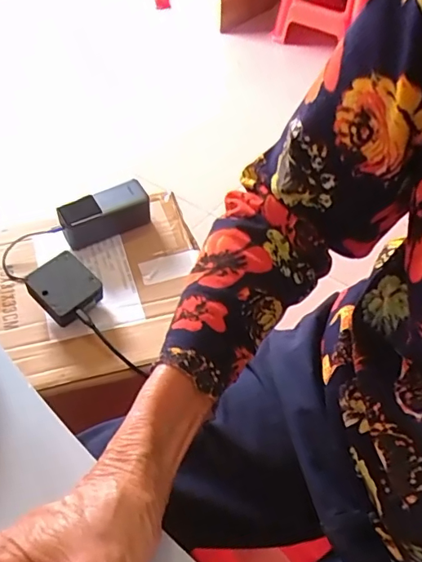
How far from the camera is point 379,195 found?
30.7 cm

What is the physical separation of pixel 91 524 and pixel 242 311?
162 millimetres

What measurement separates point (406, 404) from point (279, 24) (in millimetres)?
2094

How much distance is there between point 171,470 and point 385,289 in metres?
0.210

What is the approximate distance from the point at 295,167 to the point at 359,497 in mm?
256

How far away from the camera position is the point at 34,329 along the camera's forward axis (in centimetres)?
62.5

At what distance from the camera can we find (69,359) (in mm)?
597

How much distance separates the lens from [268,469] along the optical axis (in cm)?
44.6

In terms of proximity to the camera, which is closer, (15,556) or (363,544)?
(15,556)

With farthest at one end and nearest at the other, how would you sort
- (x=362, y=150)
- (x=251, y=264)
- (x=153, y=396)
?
(x=251, y=264)
(x=362, y=150)
(x=153, y=396)

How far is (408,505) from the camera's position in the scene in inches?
12.28

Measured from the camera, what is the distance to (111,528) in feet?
0.640

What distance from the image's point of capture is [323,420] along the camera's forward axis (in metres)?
0.410

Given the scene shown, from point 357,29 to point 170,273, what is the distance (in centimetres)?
47.5

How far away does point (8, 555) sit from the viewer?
186 mm

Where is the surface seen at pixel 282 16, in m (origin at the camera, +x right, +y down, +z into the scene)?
(0.278, -1.043, 2.073)

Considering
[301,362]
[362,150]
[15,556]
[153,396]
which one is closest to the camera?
[15,556]

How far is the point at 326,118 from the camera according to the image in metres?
0.300

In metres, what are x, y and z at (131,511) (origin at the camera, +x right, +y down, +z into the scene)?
(-0.035, 0.101, 0.204)

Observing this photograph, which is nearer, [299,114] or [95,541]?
[95,541]

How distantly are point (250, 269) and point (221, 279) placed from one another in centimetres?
2.2

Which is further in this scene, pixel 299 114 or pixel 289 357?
pixel 289 357

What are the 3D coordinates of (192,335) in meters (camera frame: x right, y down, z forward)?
(-0.011, 0.033, 0.287)
